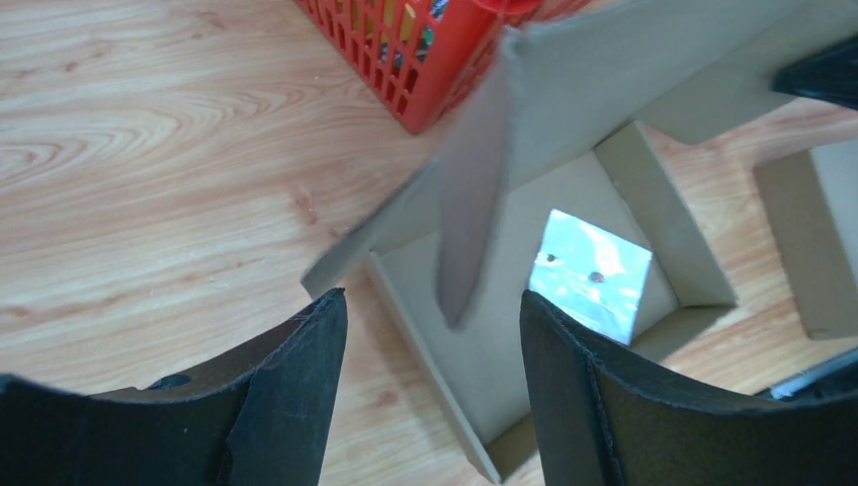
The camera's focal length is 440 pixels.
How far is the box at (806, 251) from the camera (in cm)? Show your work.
Physical size ≈ 18.6 cm
Edge pixels: (806, 150), (806, 330)
Size in the image = 330 - 150 = 180 px
Depth = focal length × physical size / size in the image = 440 × 18.6 / 180 = 45.5 cm
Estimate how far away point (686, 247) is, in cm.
39.7
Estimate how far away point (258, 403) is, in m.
0.074
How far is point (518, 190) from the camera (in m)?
0.408
